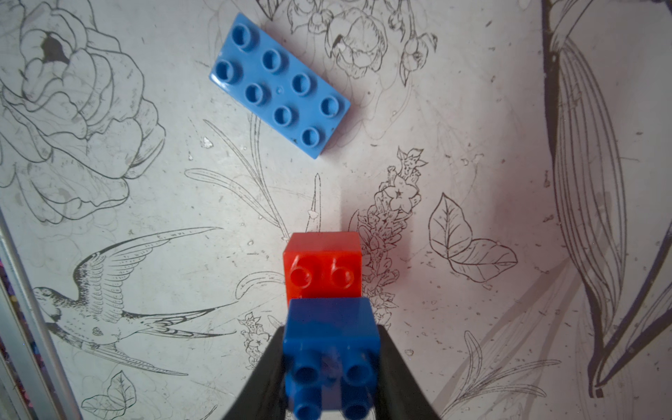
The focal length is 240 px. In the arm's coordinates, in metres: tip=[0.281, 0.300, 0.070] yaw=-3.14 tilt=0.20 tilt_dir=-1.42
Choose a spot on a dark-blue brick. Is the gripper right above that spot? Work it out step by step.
Dark-blue brick: at (330, 334)
Spot straight below the gripper: (331, 340)
Offset right in the image ≈ 0.000 m
Offset up in the image ≈ 0.015 m
Image right, in the arm's axes = (cos(yaw), sin(yaw)) = (cos(-3.14), sin(-3.14)) = (-1.000, -0.002)
Image up, in the arm's axes = (-sin(yaw), cos(yaw)) = (0.002, -1.000)
Move = offset right · image right + offset up · image up = 0.000 · (-1.000, -0.002) + 0.015 · (0.002, -1.000) = (0.000, -0.015) m
Target = tip + move = (0.281, 0.300) + (0.000, -0.015) = (0.281, 0.285) m
Distance to move = √(0.000² + (-0.015)²) = 0.015 m
Lined up (within 0.02 m)? 0.015 < 0.02, so yes
